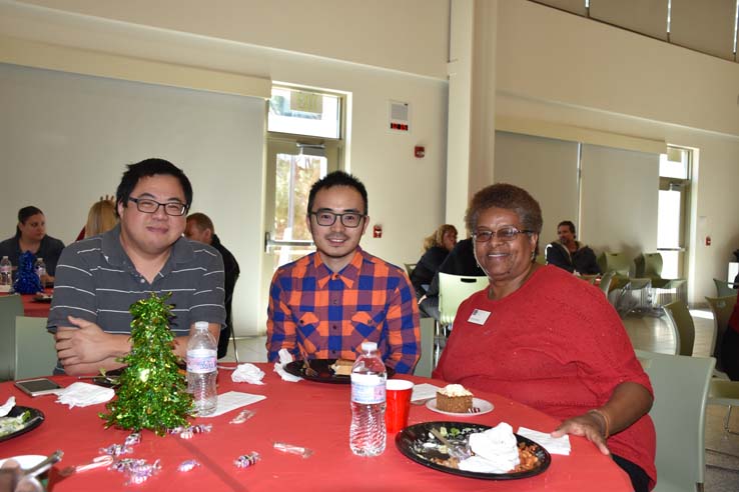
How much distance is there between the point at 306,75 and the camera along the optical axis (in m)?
7.26

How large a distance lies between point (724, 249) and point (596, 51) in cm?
566

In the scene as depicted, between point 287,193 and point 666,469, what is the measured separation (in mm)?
5934

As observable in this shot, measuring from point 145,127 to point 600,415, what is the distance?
19.6 feet

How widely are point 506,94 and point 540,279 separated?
761cm

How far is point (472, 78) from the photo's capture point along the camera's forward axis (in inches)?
313

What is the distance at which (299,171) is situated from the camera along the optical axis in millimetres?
7520

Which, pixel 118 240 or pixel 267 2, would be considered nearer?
pixel 118 240

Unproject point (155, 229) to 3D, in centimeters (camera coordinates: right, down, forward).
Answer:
(-76, -6, 208)

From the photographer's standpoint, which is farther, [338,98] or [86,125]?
[338,98]

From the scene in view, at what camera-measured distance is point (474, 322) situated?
2.04m

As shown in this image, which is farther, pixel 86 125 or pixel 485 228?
pixel 86 125

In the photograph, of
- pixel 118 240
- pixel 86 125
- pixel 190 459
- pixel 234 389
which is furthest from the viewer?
pixel 86 125

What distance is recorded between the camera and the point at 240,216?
22.9 ft

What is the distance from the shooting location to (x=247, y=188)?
6996 mm

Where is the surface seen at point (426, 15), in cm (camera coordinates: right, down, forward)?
(78, -316, 804)

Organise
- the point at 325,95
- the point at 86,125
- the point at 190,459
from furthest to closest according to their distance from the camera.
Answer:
the point at 325,95, the point at 86,125, the point at 190,459

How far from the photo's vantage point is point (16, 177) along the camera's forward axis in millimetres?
5746

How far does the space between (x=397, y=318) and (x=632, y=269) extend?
983 cm

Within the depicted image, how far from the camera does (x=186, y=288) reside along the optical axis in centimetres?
221

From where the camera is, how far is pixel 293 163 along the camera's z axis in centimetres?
748

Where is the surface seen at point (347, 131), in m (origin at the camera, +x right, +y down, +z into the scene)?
(-0.28, -1.49, 7.62)

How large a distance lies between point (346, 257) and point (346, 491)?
4.53 ft
